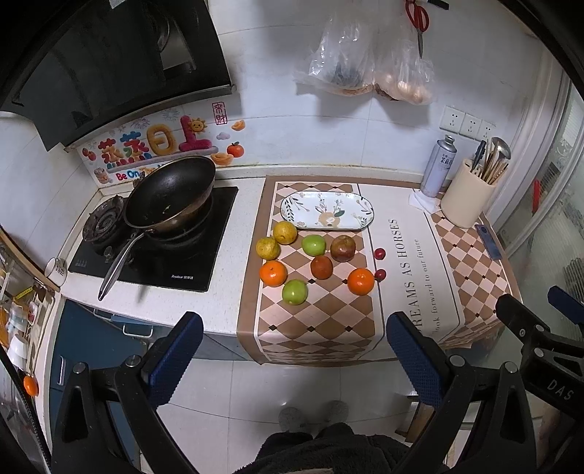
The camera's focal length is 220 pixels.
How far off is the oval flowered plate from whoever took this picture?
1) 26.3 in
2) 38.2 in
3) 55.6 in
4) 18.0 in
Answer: 1
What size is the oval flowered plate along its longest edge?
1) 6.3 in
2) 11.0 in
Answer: 2
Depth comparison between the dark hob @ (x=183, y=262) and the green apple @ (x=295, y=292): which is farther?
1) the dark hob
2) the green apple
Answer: 1
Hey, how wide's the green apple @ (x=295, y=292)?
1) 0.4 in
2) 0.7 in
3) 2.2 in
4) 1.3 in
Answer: 3
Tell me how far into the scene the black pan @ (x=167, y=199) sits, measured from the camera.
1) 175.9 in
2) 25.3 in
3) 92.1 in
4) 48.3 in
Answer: 2
